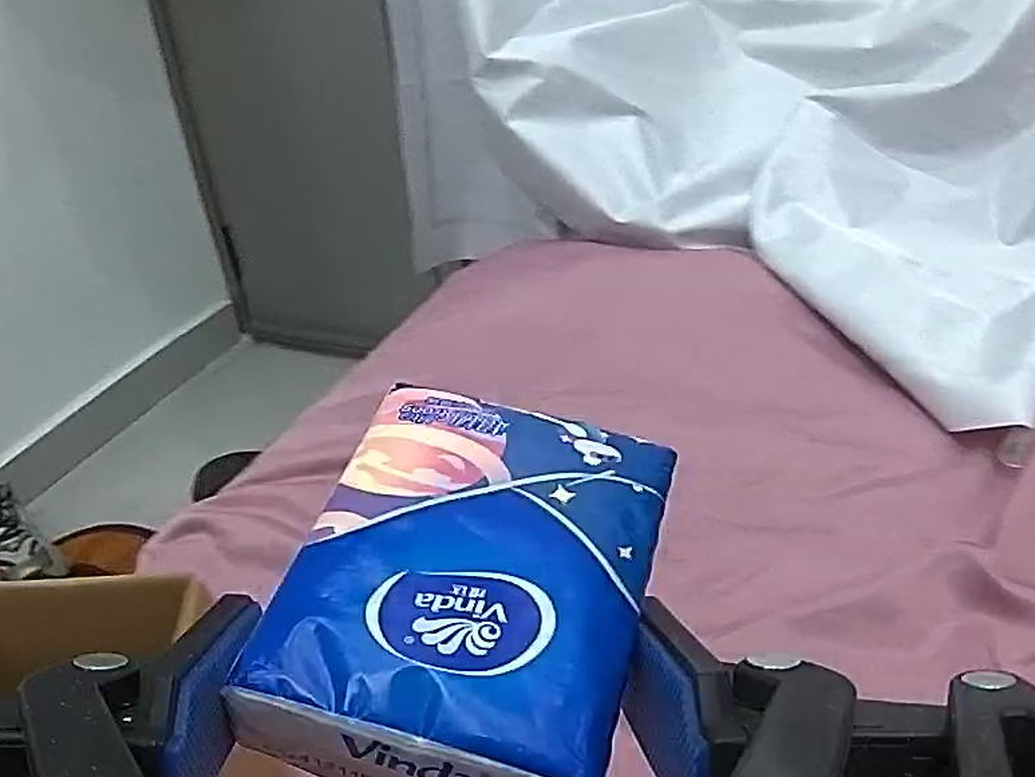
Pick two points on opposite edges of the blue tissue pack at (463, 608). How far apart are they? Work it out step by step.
Actual size ≈ 4.3 cm
Endpoints: (295, 562), (630, 654)
Size in the image = √((630 - 295)² + (654 - 562)²) = 347 px
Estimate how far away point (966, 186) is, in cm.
62.8
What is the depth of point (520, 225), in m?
0.841
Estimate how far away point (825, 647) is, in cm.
34.5
